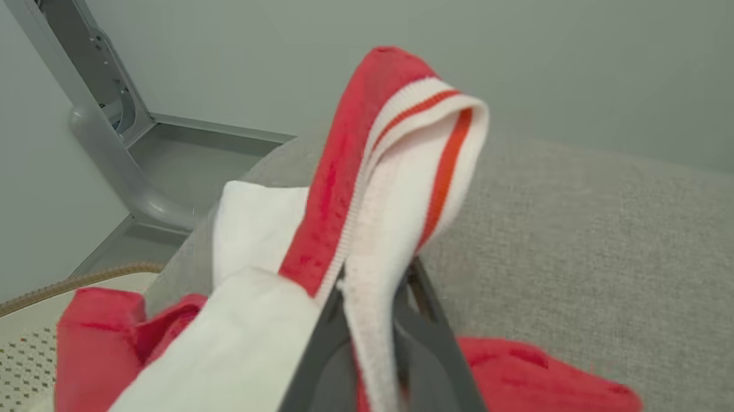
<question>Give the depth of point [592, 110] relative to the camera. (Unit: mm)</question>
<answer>515 millimetres.</answer>
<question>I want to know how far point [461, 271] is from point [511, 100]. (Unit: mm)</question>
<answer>416 millimetres.</answer>
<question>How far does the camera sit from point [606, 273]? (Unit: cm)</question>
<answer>17 centimetres.</answer>
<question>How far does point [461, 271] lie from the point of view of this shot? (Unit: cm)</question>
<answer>18 centimetres.</answer>
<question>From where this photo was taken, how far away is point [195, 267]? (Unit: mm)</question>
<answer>226 millimetres.</answer>
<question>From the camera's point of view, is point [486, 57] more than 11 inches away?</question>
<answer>Yes.</answer>
